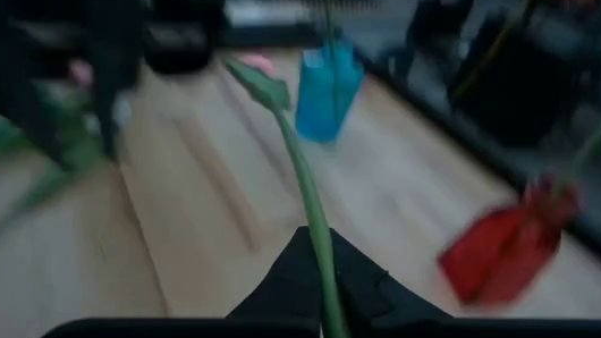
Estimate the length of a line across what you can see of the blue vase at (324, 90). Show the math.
Real size: about 5.9 cm
Endpoints: (299, 88), (355, 94)
Size in pixels = sqrt((355 - 299)^2 + (94 - 88)^2) = 56 px
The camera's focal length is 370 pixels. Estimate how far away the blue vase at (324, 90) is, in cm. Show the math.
Depth = focal length * real size / size in pixels = 370 * 5.9 / 56 = 39.0 cm
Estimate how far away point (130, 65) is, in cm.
18.5
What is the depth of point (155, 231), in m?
0.29
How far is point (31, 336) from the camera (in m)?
0.22
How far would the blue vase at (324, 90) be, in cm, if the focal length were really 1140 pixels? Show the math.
Depth = focal length * real size / size in pixels = 1140 * 5.9 / 56 = 120.1 cm
